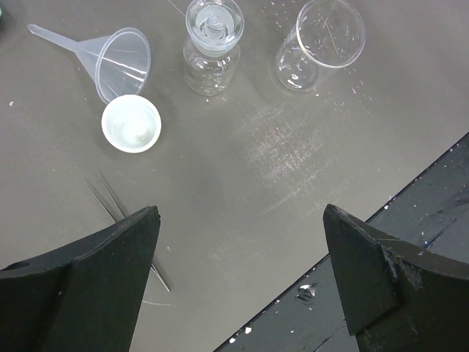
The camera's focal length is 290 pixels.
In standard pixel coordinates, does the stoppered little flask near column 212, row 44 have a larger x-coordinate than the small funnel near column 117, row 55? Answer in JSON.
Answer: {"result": "yes"}
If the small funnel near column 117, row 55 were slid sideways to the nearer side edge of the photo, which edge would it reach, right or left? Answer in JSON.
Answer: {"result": "left"}
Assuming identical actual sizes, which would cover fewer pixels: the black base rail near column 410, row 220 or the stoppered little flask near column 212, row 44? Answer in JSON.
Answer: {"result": "the black base rail"}
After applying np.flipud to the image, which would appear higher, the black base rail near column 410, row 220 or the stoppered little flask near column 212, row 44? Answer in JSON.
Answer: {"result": "the black base rail"}
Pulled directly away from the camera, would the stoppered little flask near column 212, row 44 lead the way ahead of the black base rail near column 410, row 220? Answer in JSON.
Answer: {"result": "no"}
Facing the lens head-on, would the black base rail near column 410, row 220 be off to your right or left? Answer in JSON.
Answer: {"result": "left"}
